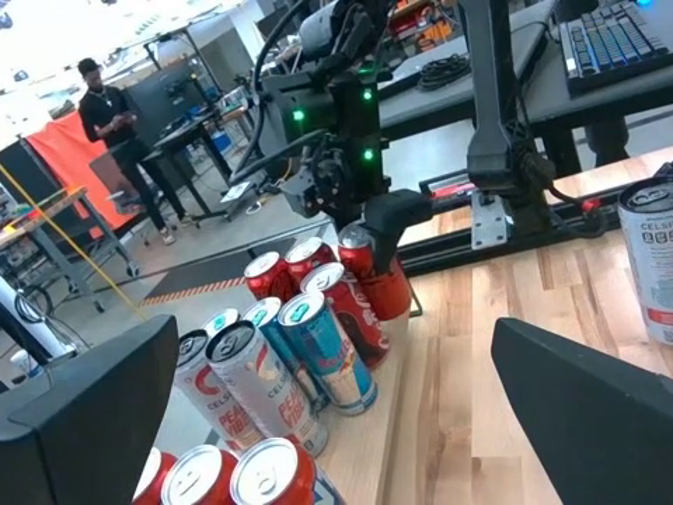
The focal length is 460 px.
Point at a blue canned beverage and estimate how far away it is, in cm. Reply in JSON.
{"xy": [317, 337], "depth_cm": 44.0}
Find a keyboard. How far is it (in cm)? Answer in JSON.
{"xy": [610, 46], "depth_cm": 86.0}
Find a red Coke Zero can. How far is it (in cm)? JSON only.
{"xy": [386, 286], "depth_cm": 53.9}
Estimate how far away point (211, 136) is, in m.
4.660
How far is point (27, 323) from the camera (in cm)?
314.4
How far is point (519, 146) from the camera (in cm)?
56.8
